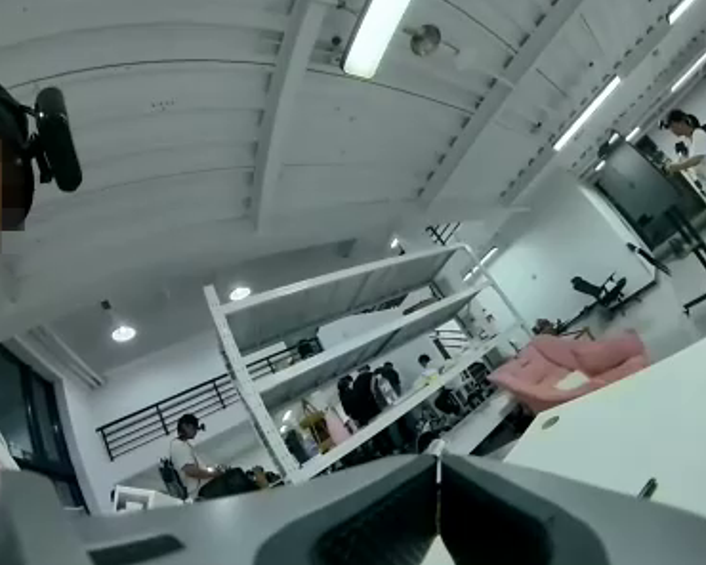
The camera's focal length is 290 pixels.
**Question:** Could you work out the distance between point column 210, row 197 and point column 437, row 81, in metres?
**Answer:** Approximately 1.94 m.

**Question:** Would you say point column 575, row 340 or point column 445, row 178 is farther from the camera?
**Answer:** Point column 445, row 178.

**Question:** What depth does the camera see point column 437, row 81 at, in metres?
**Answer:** Approximately 2.05 m.

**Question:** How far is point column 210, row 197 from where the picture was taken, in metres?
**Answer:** Approximately 2.07 m.

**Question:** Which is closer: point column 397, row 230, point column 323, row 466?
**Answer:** Point column 323, row 466.

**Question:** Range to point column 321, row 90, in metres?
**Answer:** Approximately 1.79 m.

